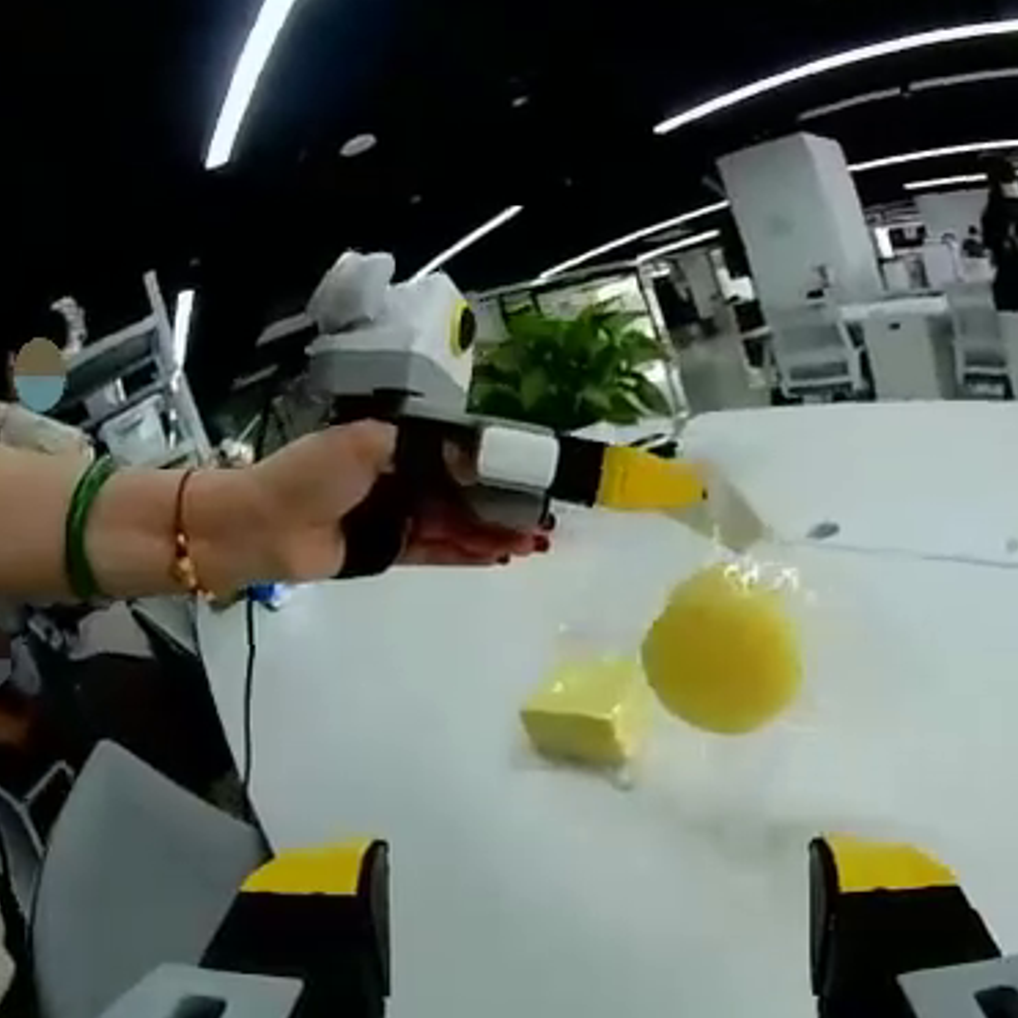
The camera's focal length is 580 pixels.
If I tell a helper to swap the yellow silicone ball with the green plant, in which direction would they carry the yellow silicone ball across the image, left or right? left
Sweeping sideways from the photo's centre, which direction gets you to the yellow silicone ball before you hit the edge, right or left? right
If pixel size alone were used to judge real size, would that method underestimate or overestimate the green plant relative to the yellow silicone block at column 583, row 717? underestimate
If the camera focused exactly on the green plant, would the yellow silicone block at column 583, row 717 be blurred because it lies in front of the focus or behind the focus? in front of the focus
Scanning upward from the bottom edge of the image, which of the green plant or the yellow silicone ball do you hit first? the yellow silicone ball
